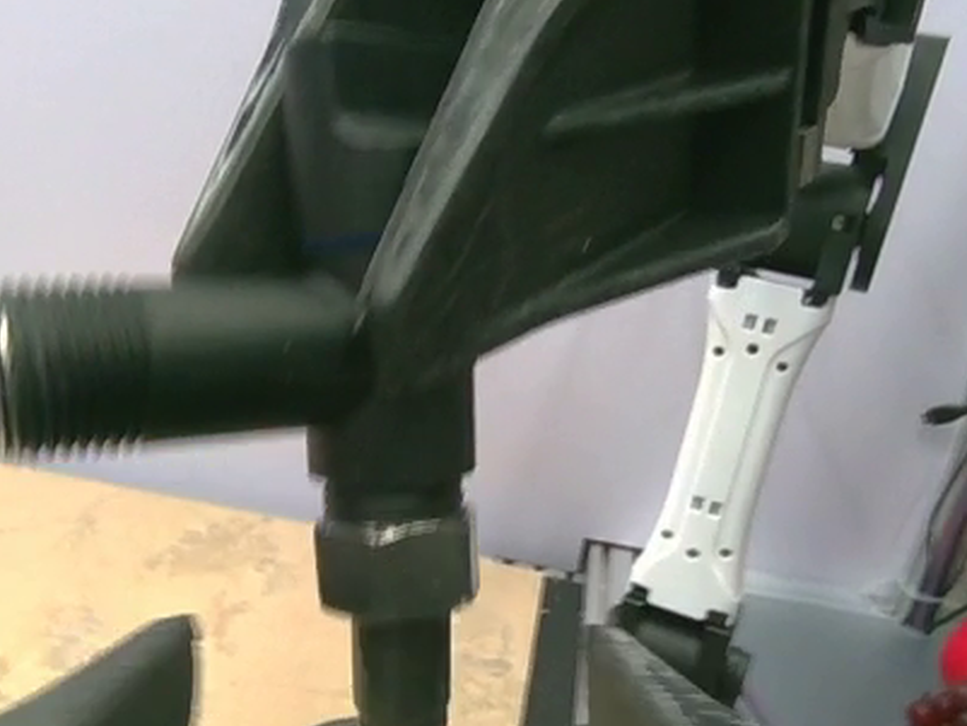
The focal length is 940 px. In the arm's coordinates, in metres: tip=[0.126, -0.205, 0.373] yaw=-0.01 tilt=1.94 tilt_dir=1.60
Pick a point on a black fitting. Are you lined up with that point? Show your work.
Black fitting: at (102, 363)
Where the gripper would land if lowered vertically: (385, 645)
Offset right in the picture: about -0.034 m
Offset up in the picture: about -0.023 m, after correcting for the viewing angle (in raw pixels, the point is above the landing spot)
Picture right, in the arm's axes = (cos(yaw), sin(yaw)) = (cos(-0.01), sin(-0.01)) = (1.000, -0.010)
Picture up, in the arm's axes = (-sin(yaw), cos(yaw)) = (0.010, 1.000)
Move = offset right * picture right + offset up * picture up = -0.034 * (1.000, -0.010) + (-0.023) * (0.010, 1.000) = (-0.034, -0.023) m
Target = tip + move = (0.126, -0.205) + (-0.034, -0.023) = (0.092, -0.228) m
Distance to move = sqrt((-0.034)^2 + (-0.023)^2) = 0.041 m
Lined up (within 0.02 m)? 0.041 >= 0.02, so no
